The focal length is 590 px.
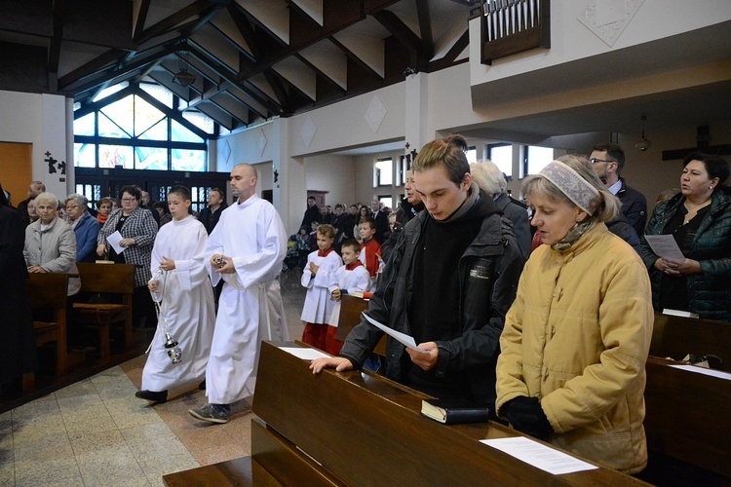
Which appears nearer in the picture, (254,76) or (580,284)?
(580,284)

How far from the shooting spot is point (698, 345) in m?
2.61

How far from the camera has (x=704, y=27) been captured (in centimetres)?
530

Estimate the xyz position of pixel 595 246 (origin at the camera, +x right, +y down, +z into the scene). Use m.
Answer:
(0.64, 0.01, 1.64)

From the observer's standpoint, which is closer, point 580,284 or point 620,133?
point 580,284

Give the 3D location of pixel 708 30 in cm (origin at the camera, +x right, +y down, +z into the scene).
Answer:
(315, -196, 539)

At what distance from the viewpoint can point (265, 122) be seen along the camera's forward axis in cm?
1722

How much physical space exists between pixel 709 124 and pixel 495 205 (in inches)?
402

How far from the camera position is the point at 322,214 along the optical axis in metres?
15.4

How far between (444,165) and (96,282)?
5.03 metres

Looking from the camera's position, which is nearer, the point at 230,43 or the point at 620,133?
the point at 620,133

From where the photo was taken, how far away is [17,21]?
397 inches

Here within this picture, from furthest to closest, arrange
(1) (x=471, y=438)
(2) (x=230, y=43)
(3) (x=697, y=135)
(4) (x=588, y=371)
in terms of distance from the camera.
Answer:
(2) (x=230, y=43) > (3) (x=697, y=135) > (4) (x=588, y=371) > (1) (x=471, y=438)

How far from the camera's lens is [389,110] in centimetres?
1142

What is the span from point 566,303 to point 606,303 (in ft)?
0.41

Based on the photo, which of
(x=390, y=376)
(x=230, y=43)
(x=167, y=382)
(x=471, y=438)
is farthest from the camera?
(x=230, y=43)

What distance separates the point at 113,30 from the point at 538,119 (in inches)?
331

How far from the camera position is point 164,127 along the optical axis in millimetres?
20344

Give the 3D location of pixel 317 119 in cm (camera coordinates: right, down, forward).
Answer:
(-117, -302, 1424)

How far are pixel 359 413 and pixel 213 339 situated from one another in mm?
2741

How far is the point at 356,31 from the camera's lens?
11508 millimetres

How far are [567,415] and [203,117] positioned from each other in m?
21.0

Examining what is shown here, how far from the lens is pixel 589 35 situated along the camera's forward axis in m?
6.26
